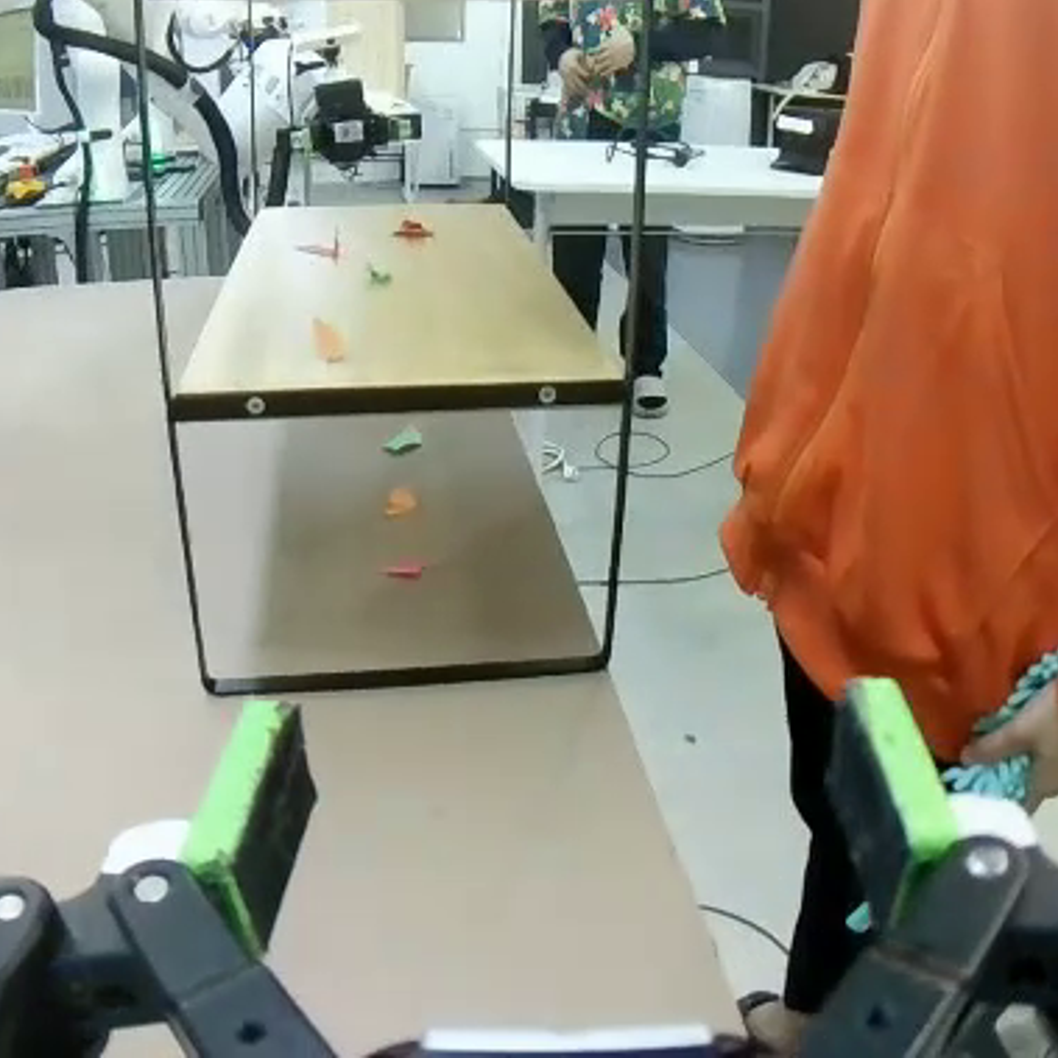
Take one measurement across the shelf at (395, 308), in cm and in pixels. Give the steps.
Real size ≈ 19.4 cm
Endpoints: (207, 316), (569, 302)
Apparent size = √((569 - 207)² + (316 - 302)²) = 362 px
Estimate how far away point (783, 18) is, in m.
4.750
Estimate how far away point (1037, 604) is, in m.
0.524
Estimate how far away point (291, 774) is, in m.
0.129
